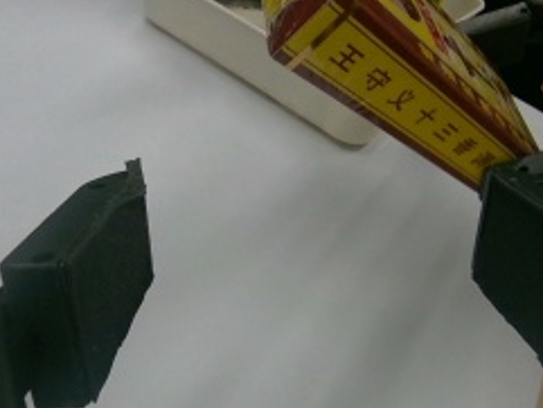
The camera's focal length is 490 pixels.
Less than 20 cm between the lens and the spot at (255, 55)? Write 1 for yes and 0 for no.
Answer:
0
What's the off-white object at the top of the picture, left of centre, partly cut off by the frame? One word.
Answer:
Tray
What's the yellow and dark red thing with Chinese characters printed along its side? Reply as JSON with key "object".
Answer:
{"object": "box"}
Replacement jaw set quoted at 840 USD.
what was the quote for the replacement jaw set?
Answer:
840 USD
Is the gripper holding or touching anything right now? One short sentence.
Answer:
The jaws are wide open with nothing gripped between them, though the right one may be touching the printed packaging.
